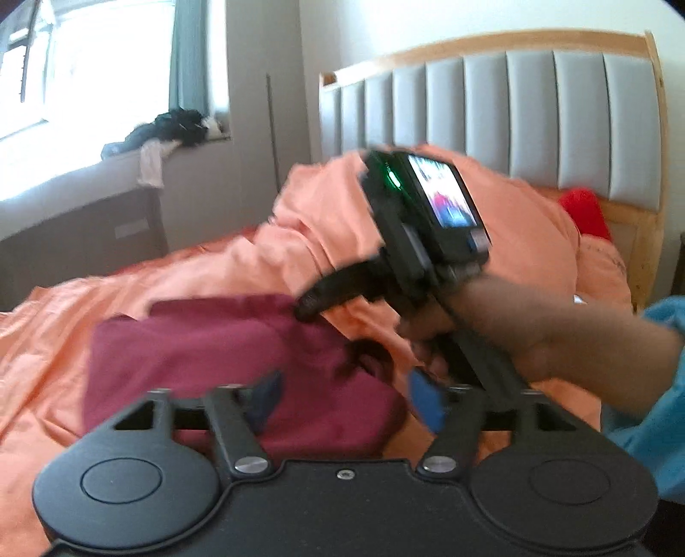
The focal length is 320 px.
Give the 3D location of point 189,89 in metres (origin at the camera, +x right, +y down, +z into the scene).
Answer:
(-1.103, -1.439, 1.664)

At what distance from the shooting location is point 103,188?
47.85 inches

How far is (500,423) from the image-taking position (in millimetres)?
82

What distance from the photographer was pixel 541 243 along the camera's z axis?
43.5cm

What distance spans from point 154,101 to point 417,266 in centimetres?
258.8

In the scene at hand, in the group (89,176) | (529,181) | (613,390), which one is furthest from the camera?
(89,176)

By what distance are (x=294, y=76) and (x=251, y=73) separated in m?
0.302

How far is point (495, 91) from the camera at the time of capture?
767mm

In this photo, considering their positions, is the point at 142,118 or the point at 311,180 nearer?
the point at 311,180

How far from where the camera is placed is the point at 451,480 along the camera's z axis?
2.18 inches

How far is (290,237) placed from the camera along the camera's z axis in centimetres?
54.8

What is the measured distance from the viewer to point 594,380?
0.453ft

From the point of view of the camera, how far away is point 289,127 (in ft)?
5.937

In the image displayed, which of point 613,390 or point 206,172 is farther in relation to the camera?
point 206,172

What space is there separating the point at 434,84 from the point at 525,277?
0.902m

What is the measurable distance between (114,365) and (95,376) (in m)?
0.019

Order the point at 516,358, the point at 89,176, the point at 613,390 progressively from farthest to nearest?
the point at 89,176 > the point at 516,358 > the point at 613,390

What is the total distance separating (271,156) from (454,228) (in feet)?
6.246

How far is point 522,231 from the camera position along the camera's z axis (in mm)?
439

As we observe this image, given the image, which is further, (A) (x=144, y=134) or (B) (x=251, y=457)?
(A) (x=144, y=134)

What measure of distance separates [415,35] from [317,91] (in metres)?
0.802

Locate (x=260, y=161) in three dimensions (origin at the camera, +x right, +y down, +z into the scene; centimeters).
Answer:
(-53.8, -82.4, 176.3)

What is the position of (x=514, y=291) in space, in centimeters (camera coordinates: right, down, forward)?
(9.5, -0.4, 16.7)
